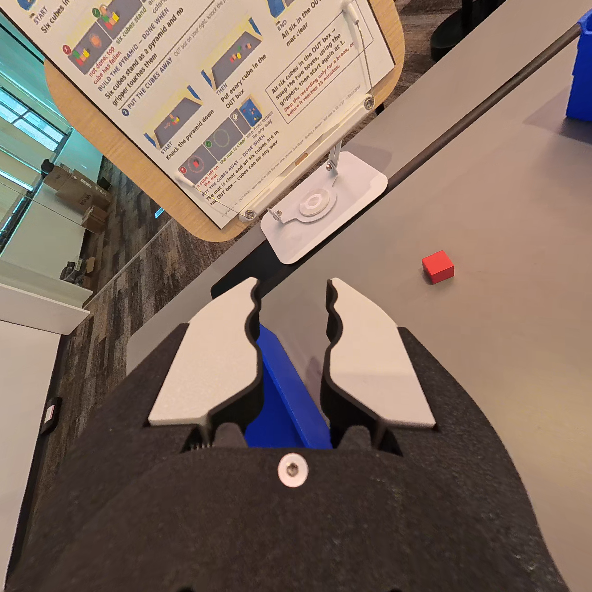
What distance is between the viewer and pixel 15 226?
3195mm

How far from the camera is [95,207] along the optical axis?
395.6 centimetres

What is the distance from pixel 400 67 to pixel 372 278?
253 millimetres

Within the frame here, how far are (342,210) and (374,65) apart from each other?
185mm

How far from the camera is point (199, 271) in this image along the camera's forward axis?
1.937 m

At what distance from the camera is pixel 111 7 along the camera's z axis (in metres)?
0.224

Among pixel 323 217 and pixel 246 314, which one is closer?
pixel 246 314

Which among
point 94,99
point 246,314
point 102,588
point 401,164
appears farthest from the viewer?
point 401,164

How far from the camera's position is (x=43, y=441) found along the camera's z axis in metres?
2.063

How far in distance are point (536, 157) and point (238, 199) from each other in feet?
1.229

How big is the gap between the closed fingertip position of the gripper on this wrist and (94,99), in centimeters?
29.4

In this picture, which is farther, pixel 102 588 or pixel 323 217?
pixel 323 217

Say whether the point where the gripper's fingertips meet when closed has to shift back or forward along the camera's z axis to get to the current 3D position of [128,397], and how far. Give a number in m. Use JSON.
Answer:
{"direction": "back", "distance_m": 0.078}

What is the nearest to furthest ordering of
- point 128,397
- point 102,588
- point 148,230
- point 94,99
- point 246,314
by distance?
point 102,588 → point 128,397 → point 246,314 → point 94,99 → point 148,230

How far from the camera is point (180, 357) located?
0.079 metres

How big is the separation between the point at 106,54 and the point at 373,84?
0.277 m

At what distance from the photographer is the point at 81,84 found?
241mm

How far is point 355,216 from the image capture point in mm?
415

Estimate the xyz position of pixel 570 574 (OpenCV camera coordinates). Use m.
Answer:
(0.195, 0.197, 0.176)

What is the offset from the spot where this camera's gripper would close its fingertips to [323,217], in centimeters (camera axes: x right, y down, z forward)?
(5.1, -13.2, 29.9)

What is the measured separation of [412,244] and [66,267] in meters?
4.271

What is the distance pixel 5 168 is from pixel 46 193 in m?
0.541

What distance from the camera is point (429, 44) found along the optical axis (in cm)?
164.3

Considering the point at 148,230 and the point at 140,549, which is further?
the point at 148,230

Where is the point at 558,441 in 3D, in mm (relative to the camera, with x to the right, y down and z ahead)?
(216, 120, 204)

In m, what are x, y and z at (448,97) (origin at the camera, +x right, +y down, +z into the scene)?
(0.256, -0.334, 0.417)

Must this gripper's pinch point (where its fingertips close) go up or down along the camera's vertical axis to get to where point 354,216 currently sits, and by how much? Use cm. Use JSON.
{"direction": "up", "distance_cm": 12.5}
